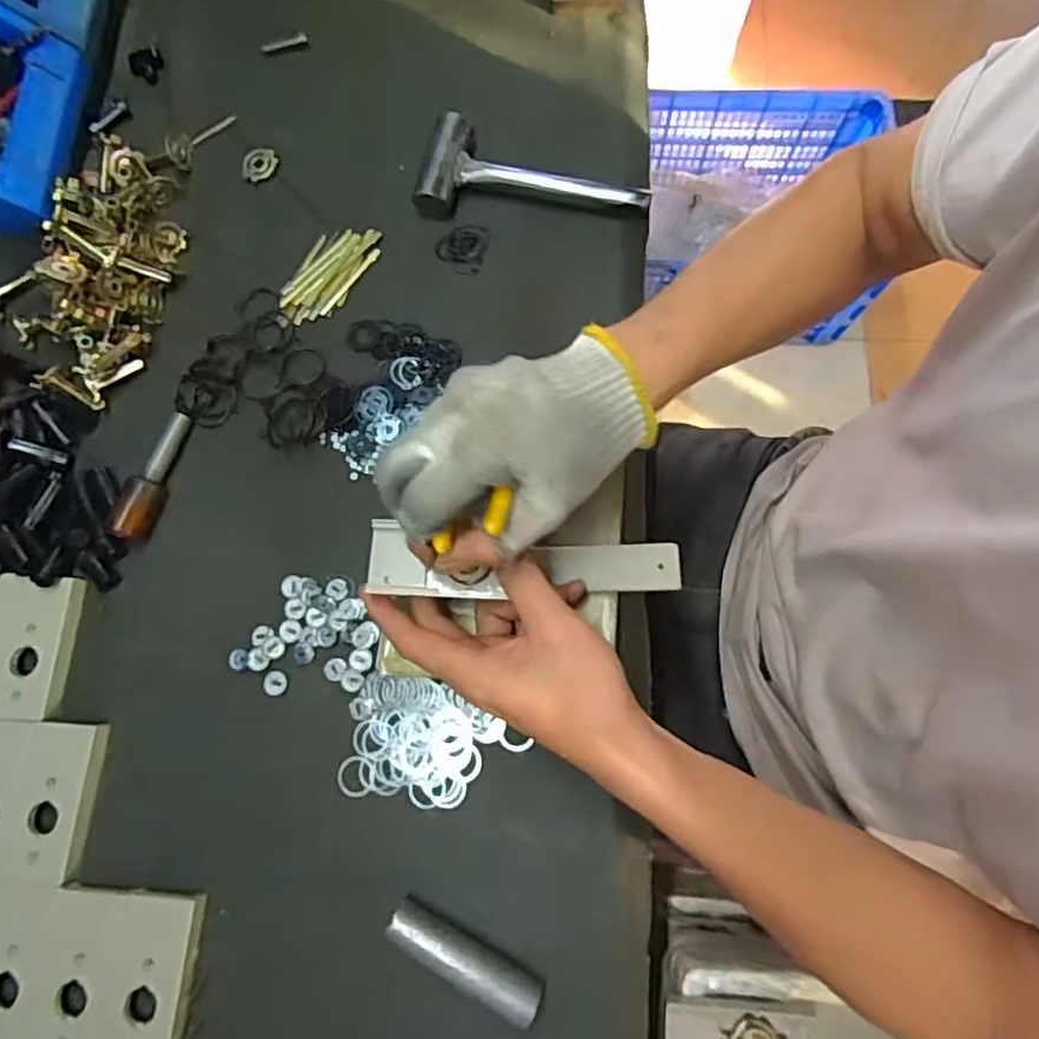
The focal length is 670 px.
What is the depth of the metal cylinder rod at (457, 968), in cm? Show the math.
Edge pixels: (392, 913), (539, 1009)
Real size ≈ 10.0 cm
Apparent size = √((539 − 392)² + (1009 − 913)²) = 176 px
Depth = focal length × real size ÷ apparent size = 670 × 10.0 ÷ 176 = 38.1 cm
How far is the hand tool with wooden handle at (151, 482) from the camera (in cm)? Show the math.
Edge pixels: (186, 414), (123, 541)
Real size ≈ 9.9 cm
Apparent size = √((186 − 123)² + (541 − 414)²) = 142 px
Depth = focal length × real size ÷ apparent size = 670 × 9.9 ÷ 142 = 46.7 cm
